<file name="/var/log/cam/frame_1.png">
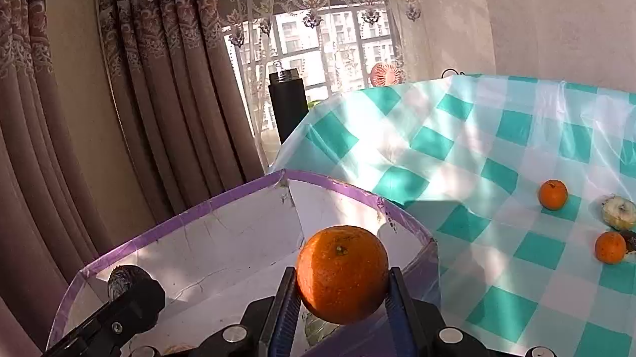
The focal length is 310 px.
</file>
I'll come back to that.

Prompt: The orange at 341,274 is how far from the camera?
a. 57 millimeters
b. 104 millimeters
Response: b

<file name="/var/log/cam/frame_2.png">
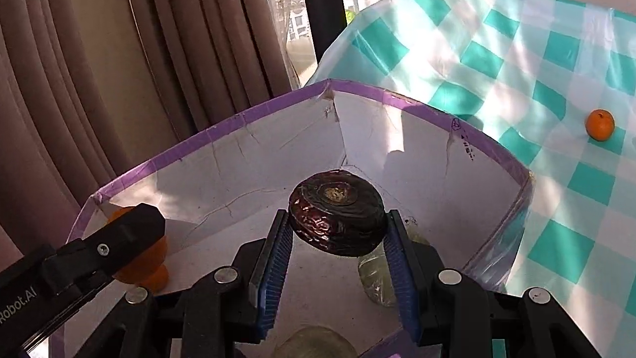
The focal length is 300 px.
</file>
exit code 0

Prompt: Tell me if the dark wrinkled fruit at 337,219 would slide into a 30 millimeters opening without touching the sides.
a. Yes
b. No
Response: b

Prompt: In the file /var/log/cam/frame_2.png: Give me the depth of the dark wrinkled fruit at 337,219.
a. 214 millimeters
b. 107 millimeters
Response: b

